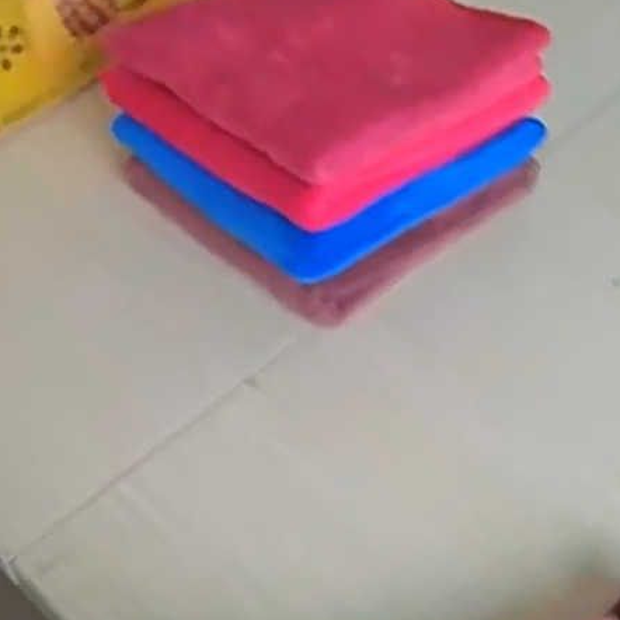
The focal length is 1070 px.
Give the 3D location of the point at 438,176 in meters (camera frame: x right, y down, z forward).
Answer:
(0.065, -0.068, 0.539)

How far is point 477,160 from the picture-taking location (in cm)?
55.1

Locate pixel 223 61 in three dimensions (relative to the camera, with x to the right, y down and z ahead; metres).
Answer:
(-0.041, -0.120, 0.516)

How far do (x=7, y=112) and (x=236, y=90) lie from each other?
0.820 ft

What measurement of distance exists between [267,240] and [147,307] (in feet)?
0.94

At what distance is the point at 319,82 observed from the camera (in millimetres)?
515

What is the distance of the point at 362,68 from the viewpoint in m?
0.52

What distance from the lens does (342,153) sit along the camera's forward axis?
1.531 ft

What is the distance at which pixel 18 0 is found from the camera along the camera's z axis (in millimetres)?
648

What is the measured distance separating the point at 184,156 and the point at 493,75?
0.534 feet

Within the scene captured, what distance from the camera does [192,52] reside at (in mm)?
519

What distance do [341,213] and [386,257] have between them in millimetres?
59

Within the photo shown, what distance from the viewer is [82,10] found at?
27.44 inches

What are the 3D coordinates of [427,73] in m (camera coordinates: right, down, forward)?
(0.057, -0.114, 0.512)

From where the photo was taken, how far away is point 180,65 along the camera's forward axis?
52.2 cm

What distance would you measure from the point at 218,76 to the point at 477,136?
0.439 ft

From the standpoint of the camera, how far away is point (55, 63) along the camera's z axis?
0.70m
